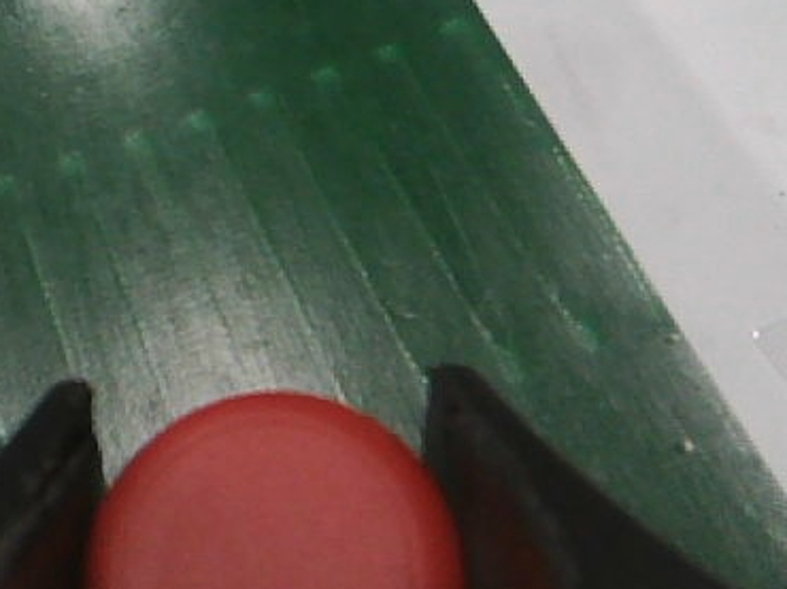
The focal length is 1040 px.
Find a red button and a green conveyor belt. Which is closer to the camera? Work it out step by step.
Red button: pixel (275, 558), depth ≈ 9.7 cm
Green conveyor belt: pixel (181, 132), depth ≈ 22.1 cm
Comparison: 9.7 < 22.1
Closer: red button
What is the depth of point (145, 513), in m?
0.100
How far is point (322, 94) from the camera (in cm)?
22.3
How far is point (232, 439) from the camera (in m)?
0.104
